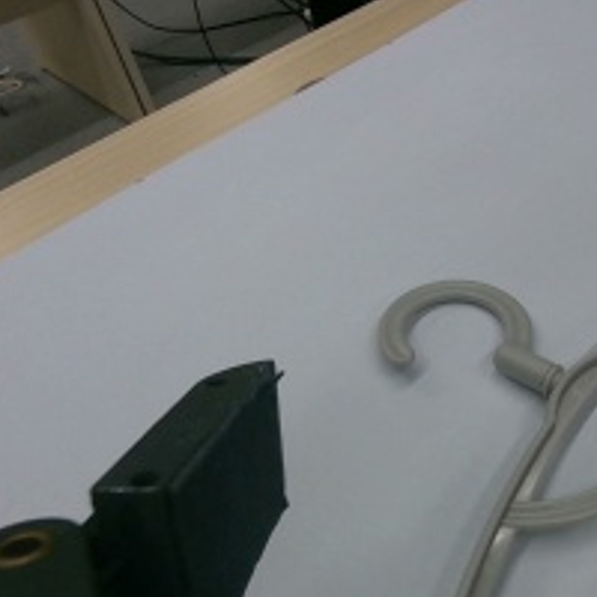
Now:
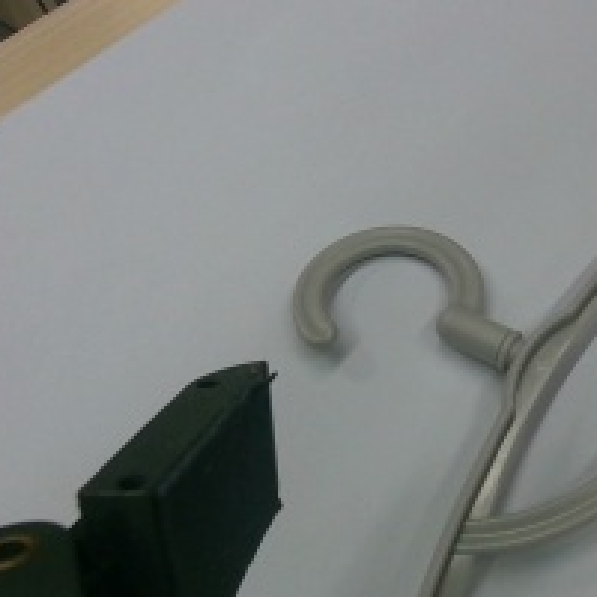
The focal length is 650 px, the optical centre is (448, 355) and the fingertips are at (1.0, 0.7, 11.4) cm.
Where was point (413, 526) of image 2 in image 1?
[467, 507]
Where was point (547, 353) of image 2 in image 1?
[583, 383]
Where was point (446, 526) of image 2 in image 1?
[495, 506]
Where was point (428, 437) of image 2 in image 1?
[482, 442]
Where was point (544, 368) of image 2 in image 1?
[580, 394]
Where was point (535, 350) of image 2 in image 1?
[573, 380]
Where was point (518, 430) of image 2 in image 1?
[557, 440]
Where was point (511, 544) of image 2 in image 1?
[549, 523]
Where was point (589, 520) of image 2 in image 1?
out of view
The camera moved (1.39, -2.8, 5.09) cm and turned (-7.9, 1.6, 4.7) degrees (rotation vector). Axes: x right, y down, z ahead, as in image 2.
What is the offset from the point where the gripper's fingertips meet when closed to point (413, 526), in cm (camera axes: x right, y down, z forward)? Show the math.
Match in image 1: (467, 507)
Lens distortion: small
With the camera's turn undone = (467, 507) rotated by (7.9, -1.6, -4.7) degrees = (457, 414)
Parallax in y = 414 - 526 = -112 px
Pixels from centre = 414 - 355 = 59 px
Depth = (focal length × move down - pixels from centre × move ahead) / parallax = (650 × (-2.8) - 59 × 5.09) / (-112) = (-1820 - 300.31) / (-112) = -2120.31 / (-112) = 18.9 cm
Right of the camera = (x - centre x) × depth / focal length = (413 - 448) × 18.9 / 650 = -1.0 cm
Down from the camera = (y - centre y) × depth / focal length = (526 - 355) × 18.9 / 650 = 5.0 cm
Offset = (right, down, depth) - fingertips = (-1.0, 5.0, 18.9) - (1.0, 0.7, 11.4) = (-2.0, 4.3, 7.5) cm
Between the fingers? no
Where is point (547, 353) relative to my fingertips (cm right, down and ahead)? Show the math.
Match in image 1: (583, 383)
Lens distortion: small
With the camera's turn undone = (583, 383) rotated by (7.9, -1.6, -4.7) degrees = (563, 283)
Parallax in y = 283 - 353 = -70 px
Pixels from centre = 283 - 355 = -72 px
Depth = (focal length × move down - pixels from centre × move ahead) / parallax = (650 × (-2.8) - (-72) × 5.09) / (-70) = (-1820 - (-366.48)) / (-70) = -1453.52 / (-70) = 20.8 cm
Right of the camera = (x - centre x) × depth / focal length = (547 - 448) × 20.8 / 650 = 3.2 cm
Down from the camera = (y - centre y) × depth / focal length = (353 - 355) × 20.8 / 650 = -0.1 cm
Offset = (right, down, depth) - fingertips = (3.2, -0.1, 20.8) - (1.0, 0.7, 11.4) = (2.2, -0.8, 9.4) cm
Between the fingers? no
